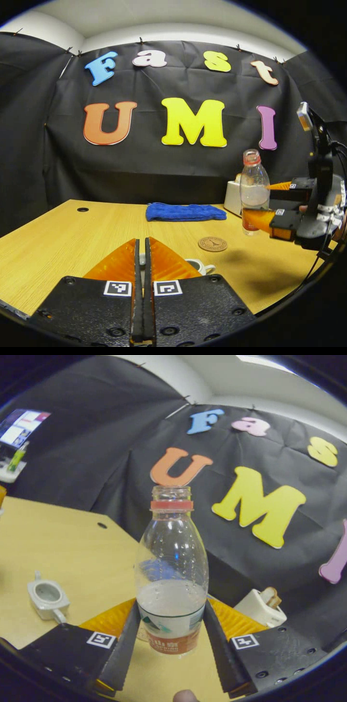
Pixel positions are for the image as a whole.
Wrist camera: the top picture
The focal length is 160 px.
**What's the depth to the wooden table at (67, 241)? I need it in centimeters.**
29.9 centimeters

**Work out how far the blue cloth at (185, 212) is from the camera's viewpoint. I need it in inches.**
24.6 inches

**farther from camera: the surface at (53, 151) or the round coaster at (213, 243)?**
The surface at (53, 151)

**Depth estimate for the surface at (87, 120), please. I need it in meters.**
0.713 meters

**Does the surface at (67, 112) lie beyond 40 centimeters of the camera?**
Yes

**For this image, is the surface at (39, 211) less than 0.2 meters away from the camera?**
No

